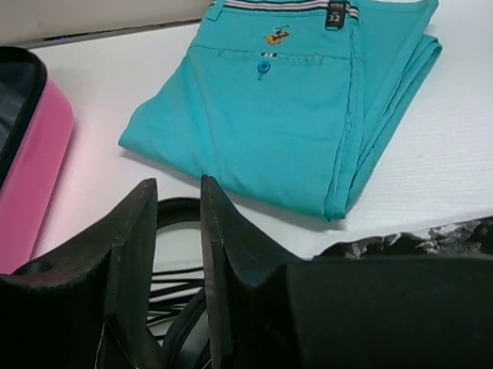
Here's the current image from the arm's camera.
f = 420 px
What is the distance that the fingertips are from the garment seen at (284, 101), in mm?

Distance is 336 mm.

